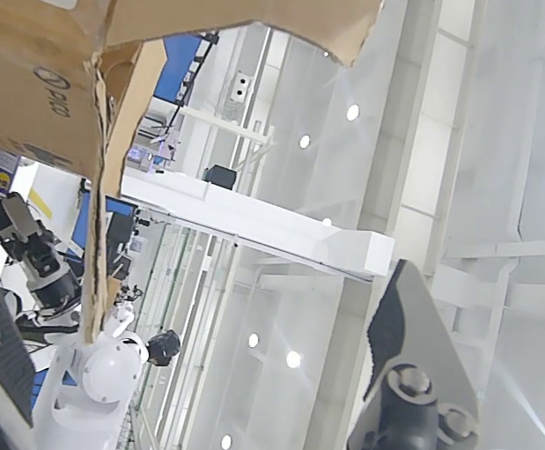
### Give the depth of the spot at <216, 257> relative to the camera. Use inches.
About 272.6 in from the camera.

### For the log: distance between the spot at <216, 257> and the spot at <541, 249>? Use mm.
~4235 mm

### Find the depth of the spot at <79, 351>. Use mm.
457 mm.

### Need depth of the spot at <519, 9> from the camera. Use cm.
I'd say 530.9 cm.

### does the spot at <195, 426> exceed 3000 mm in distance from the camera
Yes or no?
yes

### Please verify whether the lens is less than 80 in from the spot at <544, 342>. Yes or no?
no

